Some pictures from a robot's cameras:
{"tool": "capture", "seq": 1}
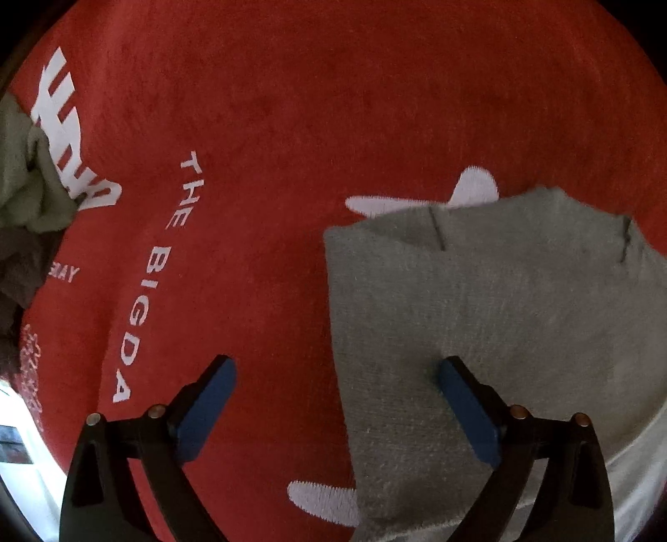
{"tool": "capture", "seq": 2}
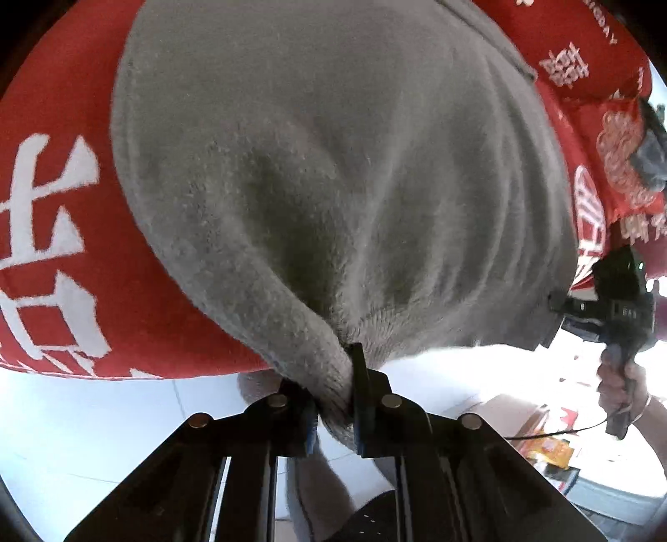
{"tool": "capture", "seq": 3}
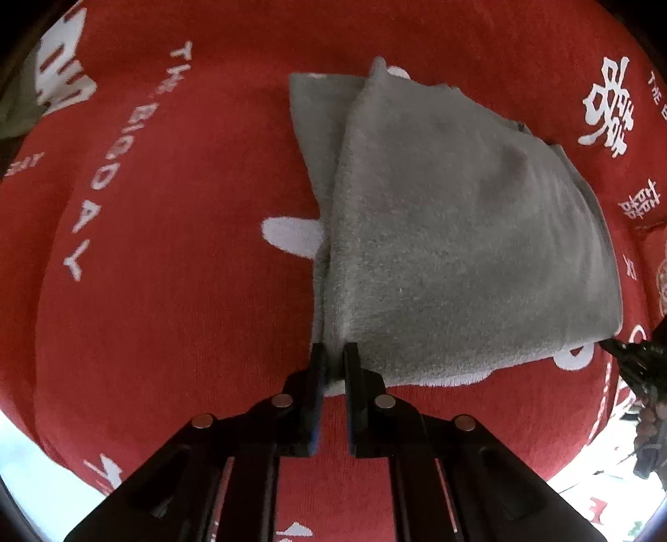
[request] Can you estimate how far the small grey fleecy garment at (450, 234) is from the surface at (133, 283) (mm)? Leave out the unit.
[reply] 206
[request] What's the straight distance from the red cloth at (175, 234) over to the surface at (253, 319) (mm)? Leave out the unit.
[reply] 77
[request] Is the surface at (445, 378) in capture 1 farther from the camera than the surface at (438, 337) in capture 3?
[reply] nope
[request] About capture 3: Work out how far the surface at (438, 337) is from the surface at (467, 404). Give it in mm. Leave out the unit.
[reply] 59
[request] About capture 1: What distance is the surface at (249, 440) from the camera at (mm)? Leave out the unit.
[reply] 150
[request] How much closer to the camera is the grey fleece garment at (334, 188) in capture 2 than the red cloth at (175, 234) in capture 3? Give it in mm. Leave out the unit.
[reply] 27
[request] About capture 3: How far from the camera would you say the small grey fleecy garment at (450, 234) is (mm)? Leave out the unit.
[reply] 148
